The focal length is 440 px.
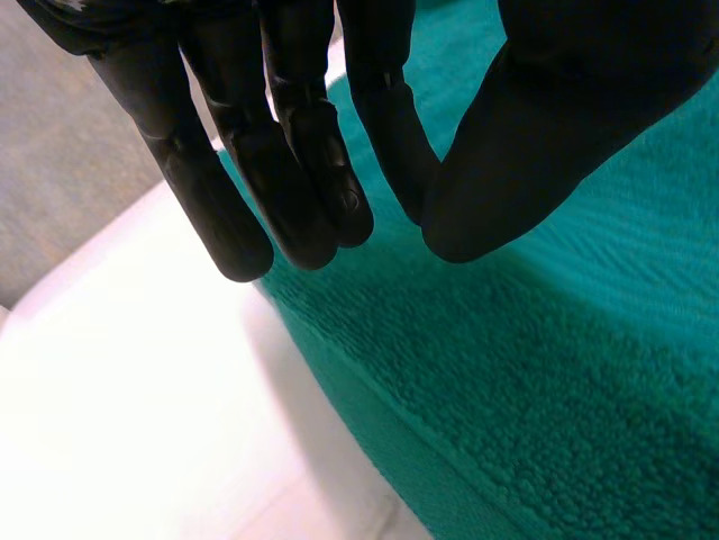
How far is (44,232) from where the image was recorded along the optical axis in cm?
54.5

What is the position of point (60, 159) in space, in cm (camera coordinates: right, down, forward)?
(-36.2, -13.8, 52.6)

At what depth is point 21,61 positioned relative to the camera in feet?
1.575

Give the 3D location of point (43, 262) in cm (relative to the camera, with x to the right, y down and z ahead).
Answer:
(-40.3, -1.4, 55.5)

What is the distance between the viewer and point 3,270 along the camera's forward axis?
0.540 meters

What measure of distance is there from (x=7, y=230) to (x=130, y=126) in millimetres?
193

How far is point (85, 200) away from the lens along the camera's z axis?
55.3 cm

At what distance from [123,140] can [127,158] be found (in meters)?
0.022

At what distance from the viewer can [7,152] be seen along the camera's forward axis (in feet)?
1.646

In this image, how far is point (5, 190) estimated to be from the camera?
0.513 metres

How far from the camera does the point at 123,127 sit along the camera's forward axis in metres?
0.544

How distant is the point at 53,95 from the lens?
19.77 inches

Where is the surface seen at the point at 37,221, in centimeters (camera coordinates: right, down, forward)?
(-39.8, -6.5, 53.8)

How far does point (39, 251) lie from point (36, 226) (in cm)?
3.2

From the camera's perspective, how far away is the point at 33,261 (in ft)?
1.806

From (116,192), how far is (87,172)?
3.9cm
